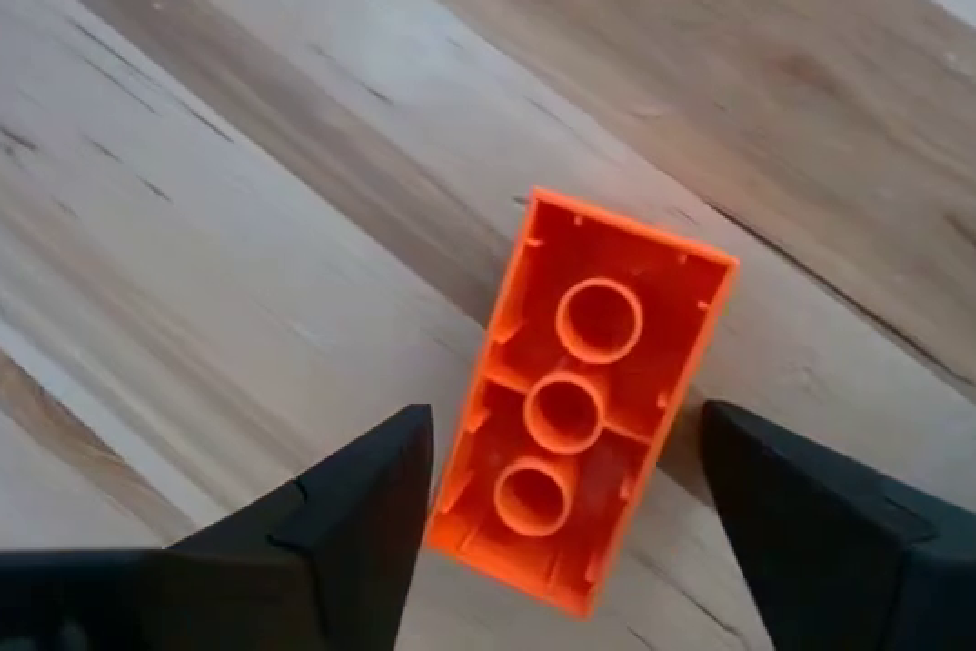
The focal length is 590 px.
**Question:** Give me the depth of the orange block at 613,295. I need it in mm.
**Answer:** Approx. 89 mm

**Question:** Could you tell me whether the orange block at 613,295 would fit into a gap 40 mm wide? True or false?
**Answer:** True

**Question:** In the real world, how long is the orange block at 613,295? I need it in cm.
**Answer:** Approx. 6 cm

